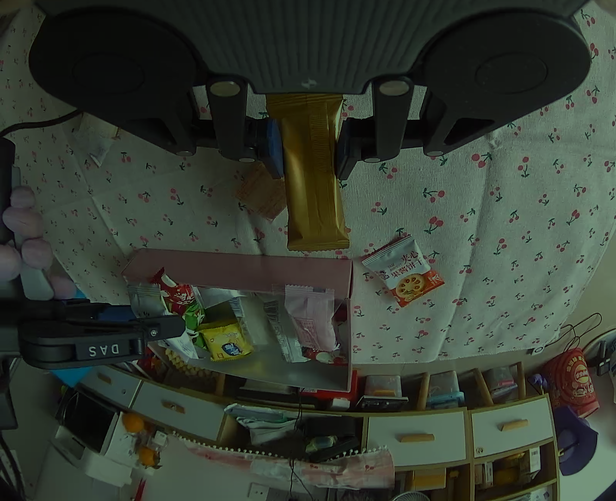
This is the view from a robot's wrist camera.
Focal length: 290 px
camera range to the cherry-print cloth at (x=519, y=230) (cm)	21
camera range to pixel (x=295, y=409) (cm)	92
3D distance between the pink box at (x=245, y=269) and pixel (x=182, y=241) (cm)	8
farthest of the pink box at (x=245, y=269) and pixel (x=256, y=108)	pink box at (x=245, y=269)
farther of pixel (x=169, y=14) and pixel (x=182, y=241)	pixel (x=182, y=241)
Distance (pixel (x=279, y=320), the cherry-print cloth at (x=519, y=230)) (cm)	25
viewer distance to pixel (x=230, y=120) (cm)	7
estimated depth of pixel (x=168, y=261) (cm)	28
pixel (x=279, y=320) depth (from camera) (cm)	28
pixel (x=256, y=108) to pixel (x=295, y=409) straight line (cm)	103
